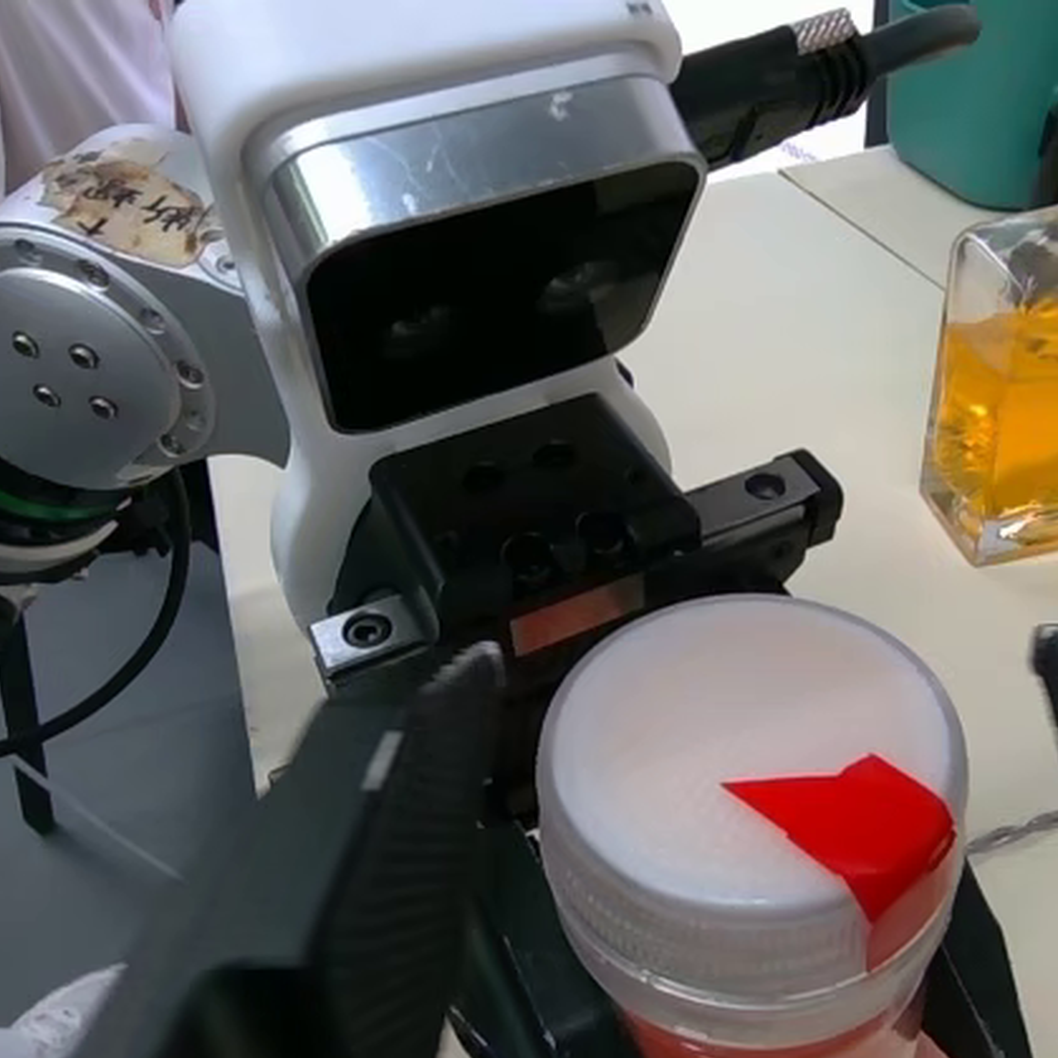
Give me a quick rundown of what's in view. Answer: A white and silver robot arm with a camera-like module and black gripper hardware stands over a pale tabletop. In front of it is a clear container with a translucent white lid, a piece of red tape and reddish contents. A glass container of amber liquid sits on the right, with a teal container behind it.
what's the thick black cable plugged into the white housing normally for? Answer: It normally carries power or data to and from the device it's plugged into.
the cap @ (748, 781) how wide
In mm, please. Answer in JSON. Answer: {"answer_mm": 34}
